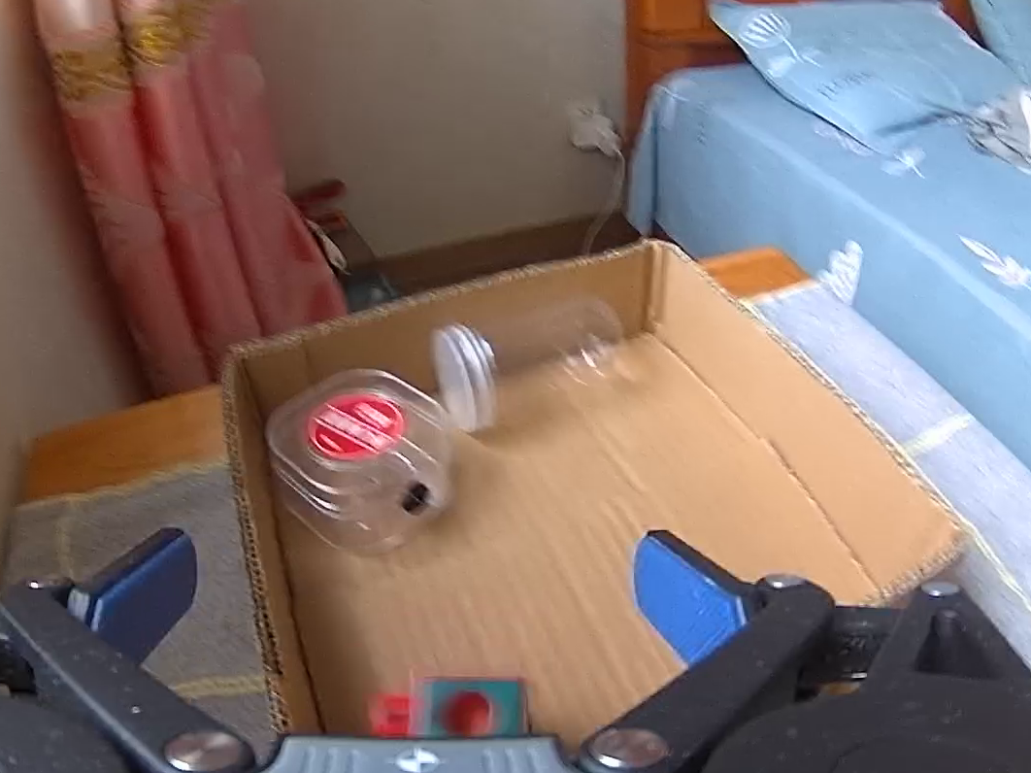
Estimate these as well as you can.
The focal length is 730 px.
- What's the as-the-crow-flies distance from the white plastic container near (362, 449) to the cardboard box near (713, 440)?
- Straight line: 181 mm.
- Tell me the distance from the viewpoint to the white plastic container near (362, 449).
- Depth: 319 mm.
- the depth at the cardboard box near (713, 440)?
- Around 354 mm.
